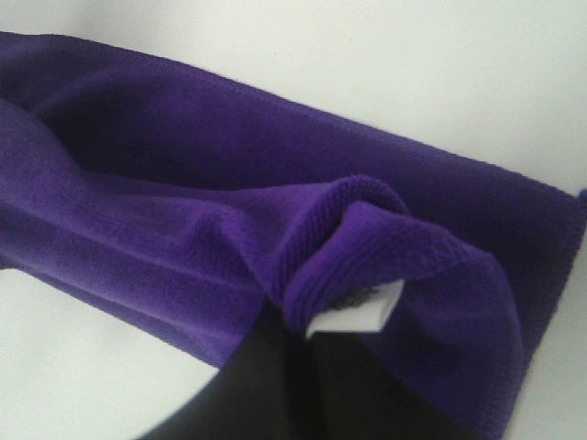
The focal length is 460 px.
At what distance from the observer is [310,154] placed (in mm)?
200

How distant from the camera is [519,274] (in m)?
0.174

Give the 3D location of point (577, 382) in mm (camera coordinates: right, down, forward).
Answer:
(103, 65, 169)

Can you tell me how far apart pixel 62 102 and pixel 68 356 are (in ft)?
0.420

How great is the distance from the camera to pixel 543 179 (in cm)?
17.7

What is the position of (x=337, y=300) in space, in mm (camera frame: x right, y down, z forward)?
(10, 22, 105)

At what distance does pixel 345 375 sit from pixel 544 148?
14.2 cm

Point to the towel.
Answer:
(183, 192)

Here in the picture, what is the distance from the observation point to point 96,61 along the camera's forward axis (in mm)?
233

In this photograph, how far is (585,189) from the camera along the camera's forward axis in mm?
173

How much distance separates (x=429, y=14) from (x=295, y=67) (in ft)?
0.201

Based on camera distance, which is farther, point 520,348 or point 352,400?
point 520,348

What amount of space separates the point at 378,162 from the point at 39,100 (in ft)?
0.578

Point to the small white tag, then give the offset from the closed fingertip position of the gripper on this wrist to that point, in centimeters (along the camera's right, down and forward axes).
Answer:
[353,316], offset (1.3, -0.7, -2.0)

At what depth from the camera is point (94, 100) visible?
0.752 feet

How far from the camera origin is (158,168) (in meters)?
0.221

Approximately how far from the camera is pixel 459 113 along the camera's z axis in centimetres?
18.9

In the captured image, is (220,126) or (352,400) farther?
(220,126)

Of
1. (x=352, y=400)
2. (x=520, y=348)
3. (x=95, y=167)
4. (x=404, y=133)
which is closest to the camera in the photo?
(x=352, y=400)
